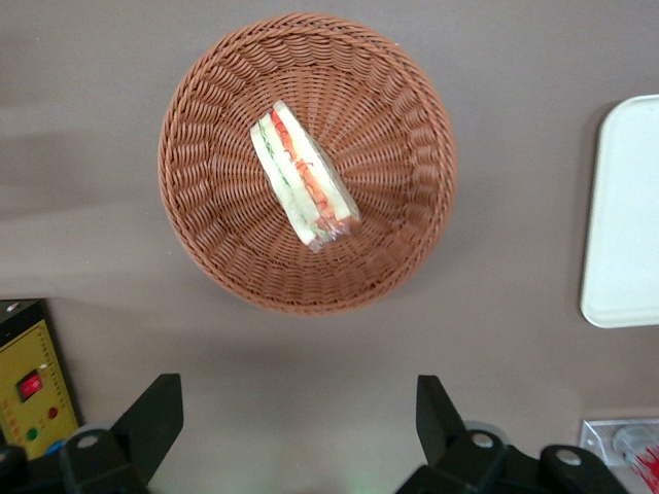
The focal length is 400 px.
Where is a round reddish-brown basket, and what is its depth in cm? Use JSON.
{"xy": [206, 217], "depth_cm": 43.5}
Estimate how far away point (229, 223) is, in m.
0.452
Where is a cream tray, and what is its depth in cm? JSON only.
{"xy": [622, 217], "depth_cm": 45.0}
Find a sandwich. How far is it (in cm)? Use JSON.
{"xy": [303, 178], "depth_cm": 34.8}
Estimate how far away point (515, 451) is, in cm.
10.7
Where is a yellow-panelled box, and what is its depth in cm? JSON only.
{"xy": [31, 396], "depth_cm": 47.0}
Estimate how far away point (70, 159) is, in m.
0.445
